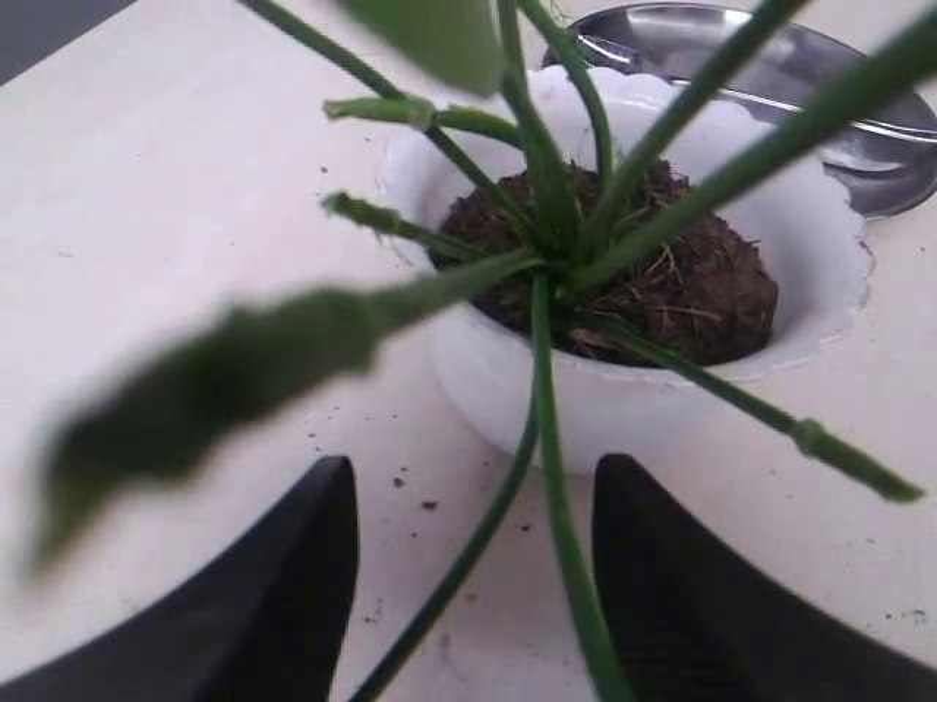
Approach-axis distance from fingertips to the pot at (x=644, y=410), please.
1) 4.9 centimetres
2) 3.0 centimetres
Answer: 1) 4.9 centimetres
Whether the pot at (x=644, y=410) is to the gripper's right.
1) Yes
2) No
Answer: 1) Yes
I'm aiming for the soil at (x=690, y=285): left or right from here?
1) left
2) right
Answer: 2) right
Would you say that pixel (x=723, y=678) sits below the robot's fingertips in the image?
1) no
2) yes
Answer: 2) yes
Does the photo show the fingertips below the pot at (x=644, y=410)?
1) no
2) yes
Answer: 2) yes
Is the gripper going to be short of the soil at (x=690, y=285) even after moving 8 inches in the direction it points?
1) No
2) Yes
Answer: 1) No
